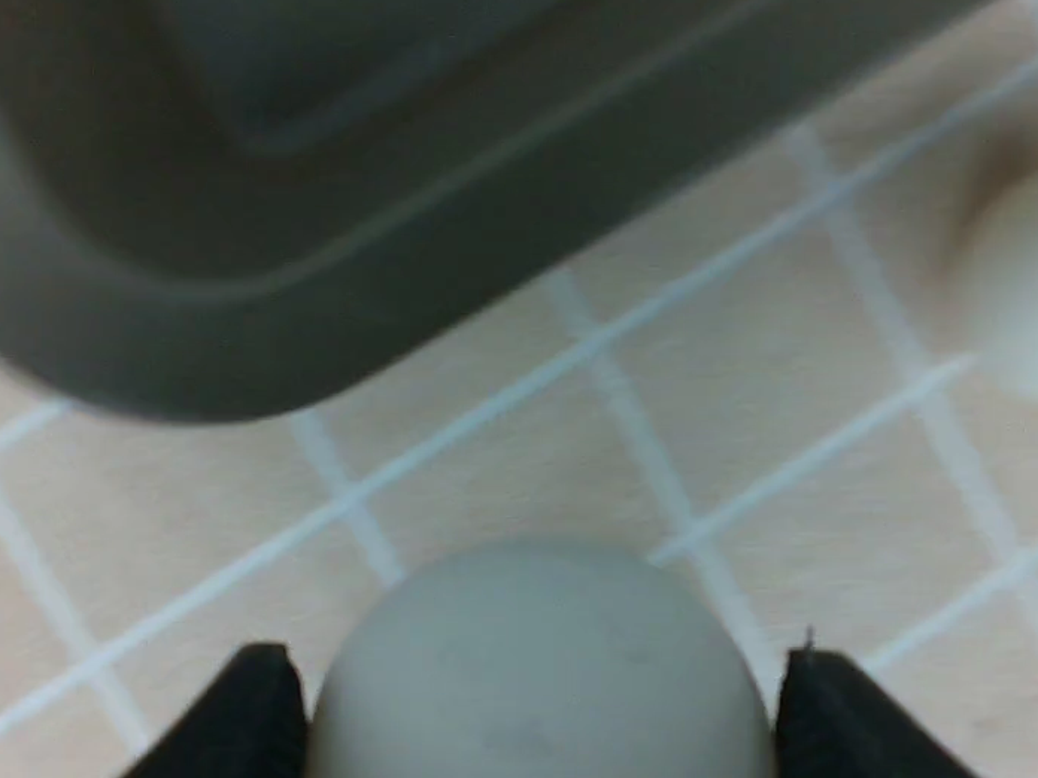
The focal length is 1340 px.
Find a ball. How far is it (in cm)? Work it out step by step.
Location: (542, 766)
Edges: (310, 737), (770, 737)
Size in the image = 770 - 310 = 460 px
True size ~ 3.7 cm
Depth = focal length * true size / size in the image = 1340 * 3.7 / 460 = 10.8 cm
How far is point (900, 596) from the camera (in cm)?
25.5
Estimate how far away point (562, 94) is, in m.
0.154
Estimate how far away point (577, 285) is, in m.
0.241
